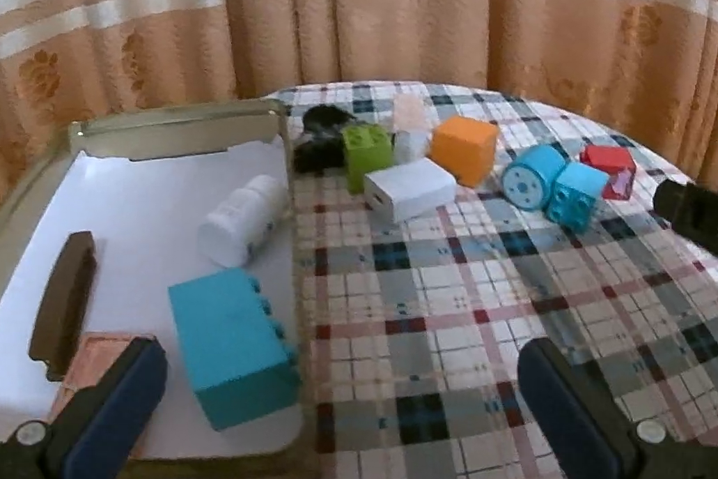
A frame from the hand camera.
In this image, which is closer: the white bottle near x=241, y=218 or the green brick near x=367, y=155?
The white bottle
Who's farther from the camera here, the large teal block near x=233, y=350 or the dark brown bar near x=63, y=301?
The dark brown bar
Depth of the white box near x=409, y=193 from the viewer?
27 cm
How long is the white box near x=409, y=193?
6 cm
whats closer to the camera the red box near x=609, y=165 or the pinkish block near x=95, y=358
The pinkish block
